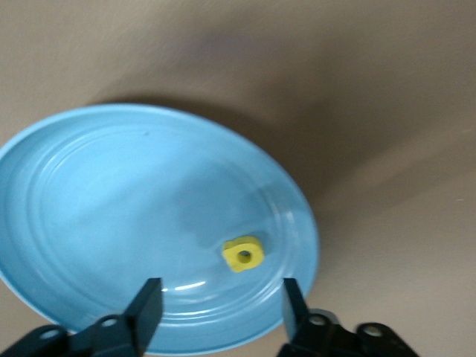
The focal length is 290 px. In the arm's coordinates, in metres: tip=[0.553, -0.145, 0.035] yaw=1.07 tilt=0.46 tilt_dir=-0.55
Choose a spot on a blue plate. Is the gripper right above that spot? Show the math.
Blue plate: pixel (121, 195)
Spot straight below the gripper: (225, 251)
Gap right in the image ≈ -0.062 m
Gap up in the image ≈ 0.041 m
Image right, in the arm's axes = (cos(yaw), sin(yaw)) = (cos(1.07), sin(1.07)) = (0.480, 0.877)
Image up, in the arm's axes = (-sin(yaw), cos(yaw)) = (-0.877, 0.480)
Move = gap right * image right + gap up * image up = -0.062 * (0.480, 0.877) + 0.041 * (-0.877, 0.480) = (-0.066, -0.035) m
Goal = tip + move = (0.553, -0.145) + (-0.066, -0.035) = (0.487, -0.180) m
Distance to move = sqrt((-0.066)^2 + (-0.035)^2) = 0.075 m
Lined up (within 0.02 m)? 0.075 >= 0.02, so no
